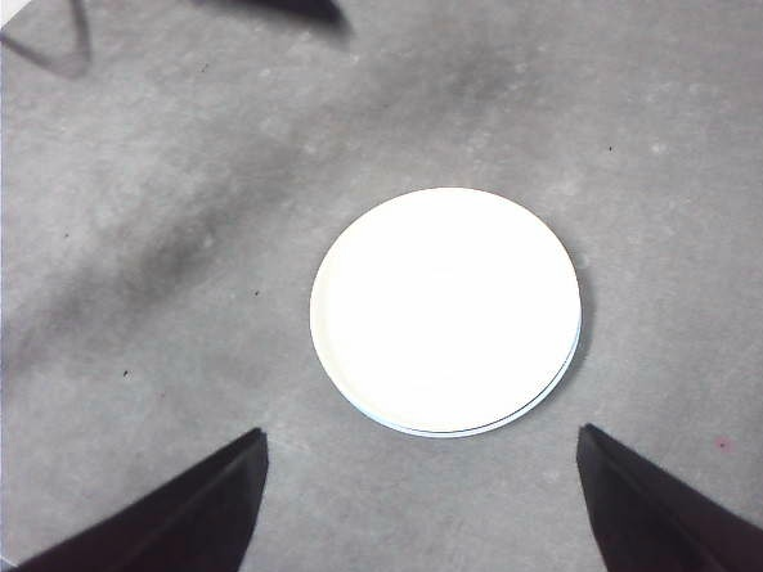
If I wanted my jaws lined up with the white plate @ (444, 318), how far would I slide sideways? A rough figure will do.
Answer: 2 centimetres right, more or less.
